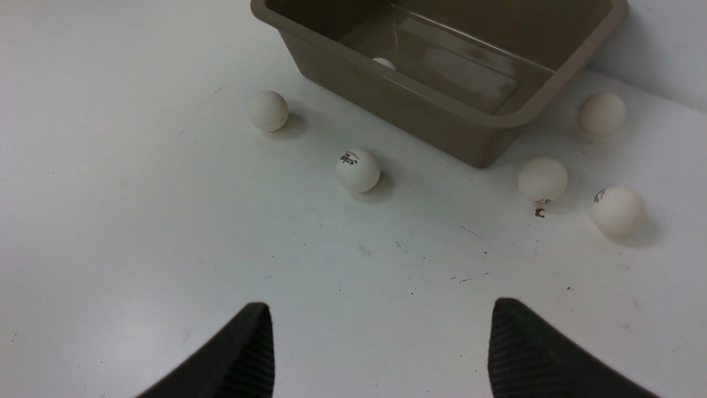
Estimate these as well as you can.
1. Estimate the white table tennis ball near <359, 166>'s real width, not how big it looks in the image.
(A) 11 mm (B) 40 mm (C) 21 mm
B
